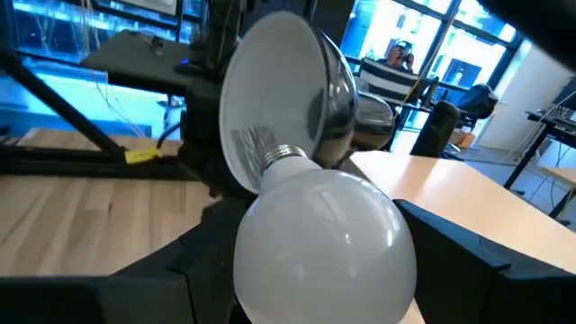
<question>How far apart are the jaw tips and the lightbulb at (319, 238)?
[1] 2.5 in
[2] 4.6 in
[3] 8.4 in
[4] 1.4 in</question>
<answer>4</answer>
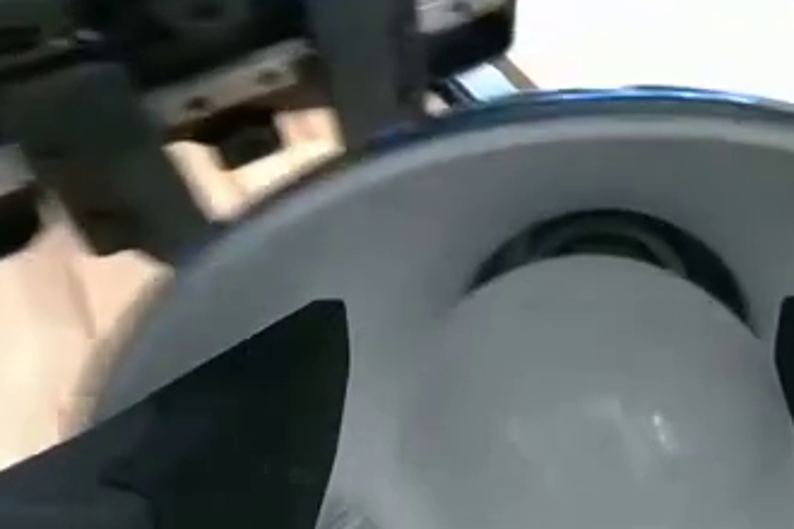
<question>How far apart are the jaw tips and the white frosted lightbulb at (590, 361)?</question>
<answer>1.1 in.</answer>
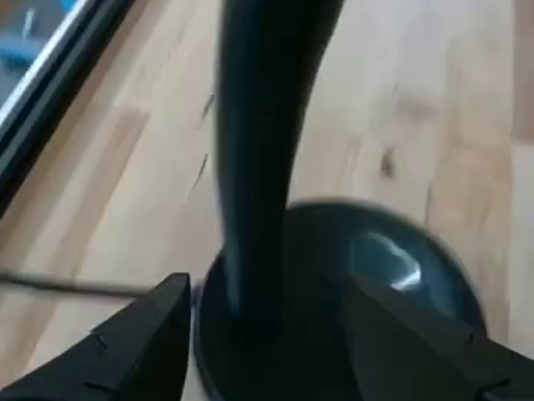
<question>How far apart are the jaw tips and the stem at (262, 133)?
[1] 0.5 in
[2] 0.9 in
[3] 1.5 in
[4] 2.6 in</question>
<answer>3</answer>
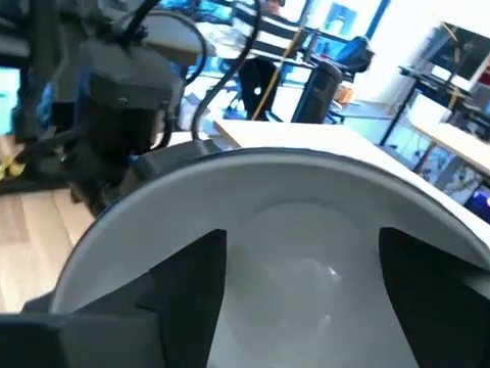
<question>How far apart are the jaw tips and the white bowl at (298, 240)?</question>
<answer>0.3 in.</answer>
